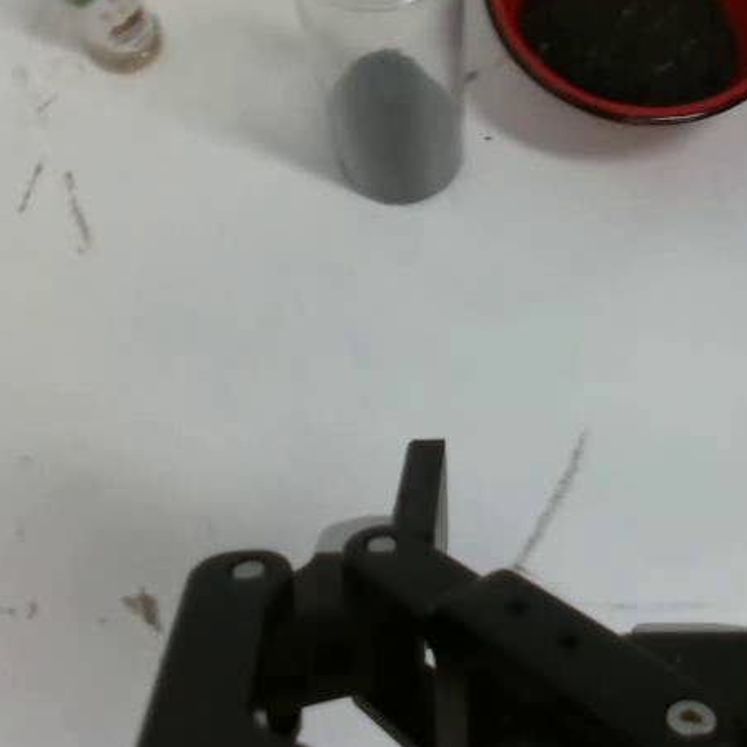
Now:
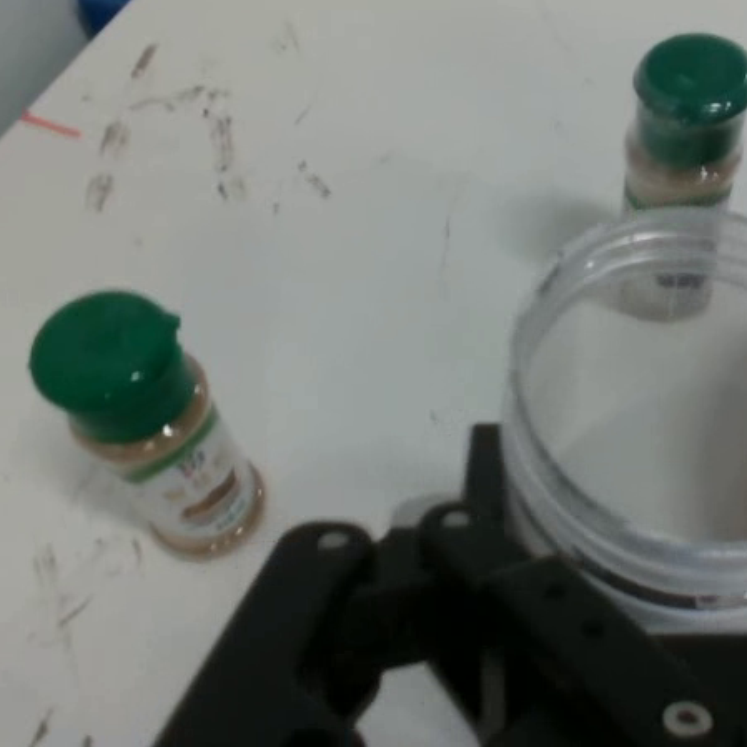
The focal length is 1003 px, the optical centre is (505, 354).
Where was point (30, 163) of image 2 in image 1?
out of view
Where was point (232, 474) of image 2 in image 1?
[139, 9]
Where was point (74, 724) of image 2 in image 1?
[55, 167]
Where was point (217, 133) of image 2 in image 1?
out of view
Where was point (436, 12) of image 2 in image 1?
out of view
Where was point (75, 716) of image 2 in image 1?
[56, 162]
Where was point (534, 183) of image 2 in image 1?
out of view
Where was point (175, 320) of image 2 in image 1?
out of view
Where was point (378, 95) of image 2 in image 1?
out of view
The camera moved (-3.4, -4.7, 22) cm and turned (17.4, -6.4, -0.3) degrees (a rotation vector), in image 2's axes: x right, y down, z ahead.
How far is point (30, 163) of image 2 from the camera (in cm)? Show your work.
Same point in image 1: out of view, so can't triangulate
Estimated depth ≈ 43.7 cm
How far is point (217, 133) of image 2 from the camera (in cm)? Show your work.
Same point in image 1: out of view, so can't triangulate
Estimated depth ≈ 44.1 cm
